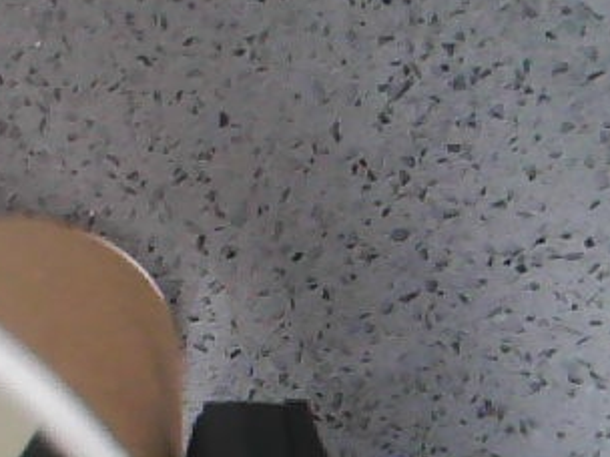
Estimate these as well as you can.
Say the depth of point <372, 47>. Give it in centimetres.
19.5 cm
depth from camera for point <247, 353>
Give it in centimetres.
20.5 cm
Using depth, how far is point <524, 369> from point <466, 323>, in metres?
0.013 m
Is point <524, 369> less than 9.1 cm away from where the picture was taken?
no
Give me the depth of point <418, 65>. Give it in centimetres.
19.4 cm
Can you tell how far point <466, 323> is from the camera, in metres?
0.197 m
